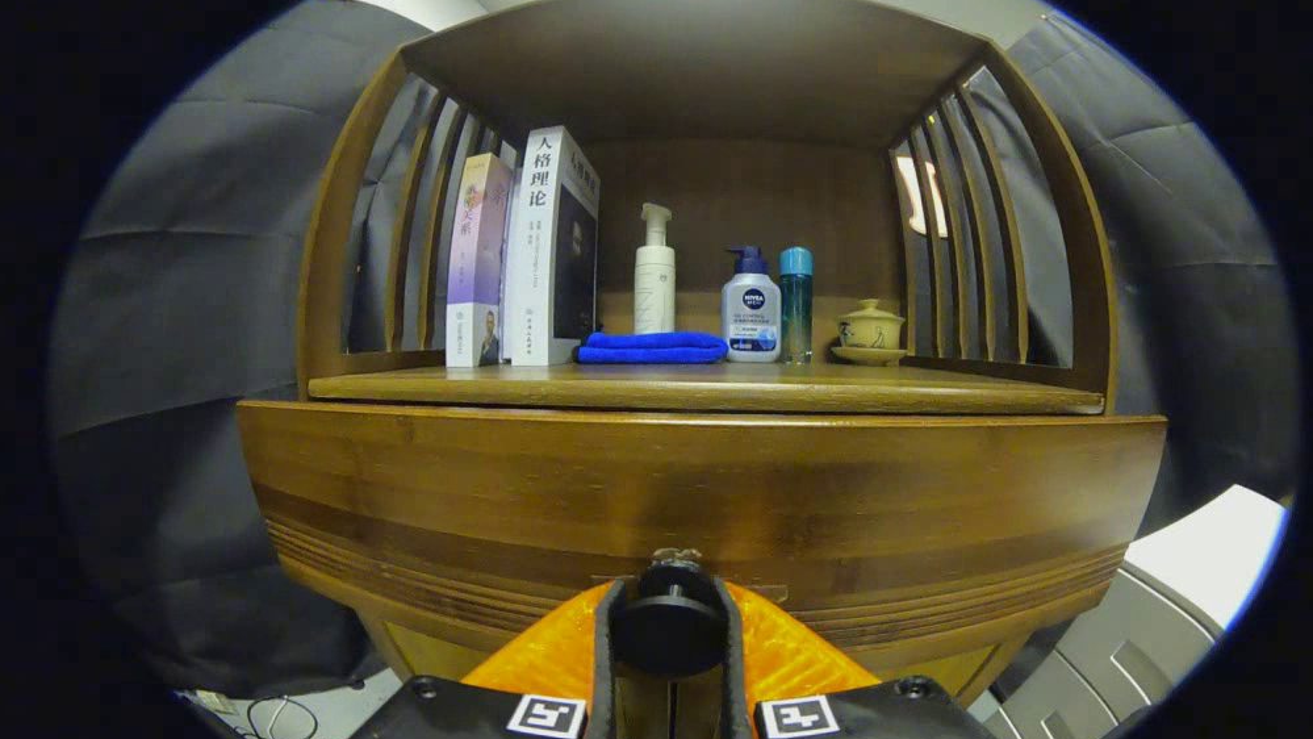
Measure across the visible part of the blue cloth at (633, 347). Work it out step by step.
Actual span ≈ 13.4 cm
Edges: (580, 347), (727, 347)
Span in pixels = 727 − 580 = 147 px
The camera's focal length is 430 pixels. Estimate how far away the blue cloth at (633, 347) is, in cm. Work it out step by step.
Depth = focal length × actual span / span in pixels = 430 × 13.4 / 147 = 39.2 cm
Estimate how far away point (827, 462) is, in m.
0.157
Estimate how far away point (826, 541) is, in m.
0.162
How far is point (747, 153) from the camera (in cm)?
49.8
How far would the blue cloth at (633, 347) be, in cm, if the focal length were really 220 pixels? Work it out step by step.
Depth = focal length × actual span / span in pixels = 220 × 13.4 / 147 = 20.1 cm
